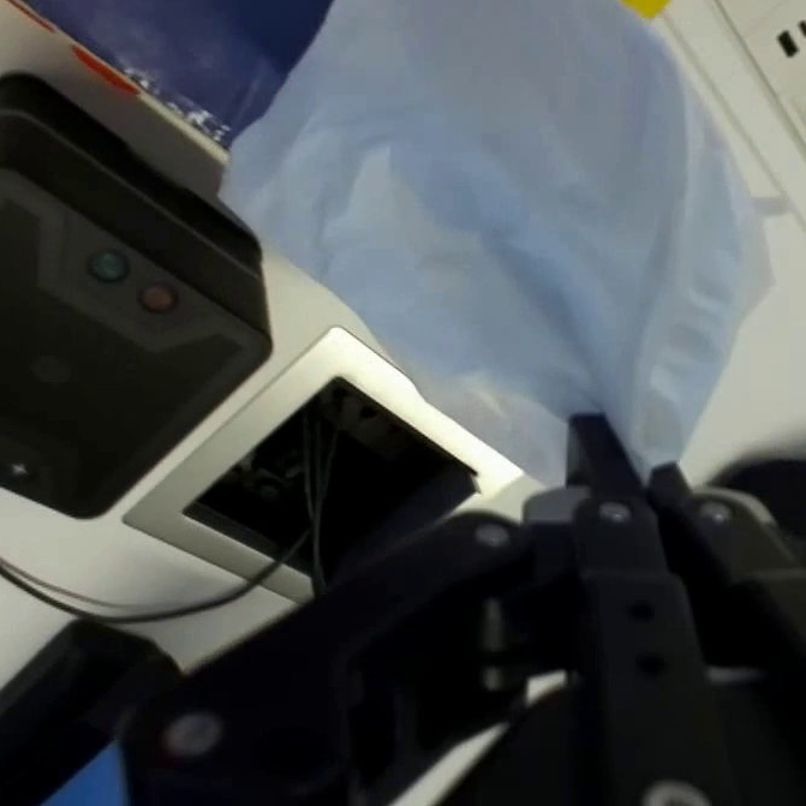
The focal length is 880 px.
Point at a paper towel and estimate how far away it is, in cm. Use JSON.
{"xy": [503, 180], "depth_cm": 15.5}
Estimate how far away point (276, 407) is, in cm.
42.5
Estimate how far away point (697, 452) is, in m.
0.554
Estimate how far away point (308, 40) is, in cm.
28.8
